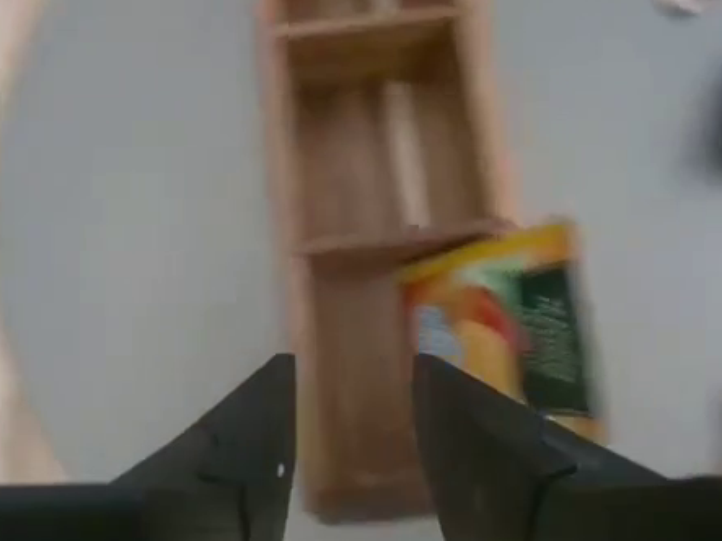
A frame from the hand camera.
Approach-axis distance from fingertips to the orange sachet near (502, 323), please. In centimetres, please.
4.9 centimeters

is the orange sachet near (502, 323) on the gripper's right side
Yes

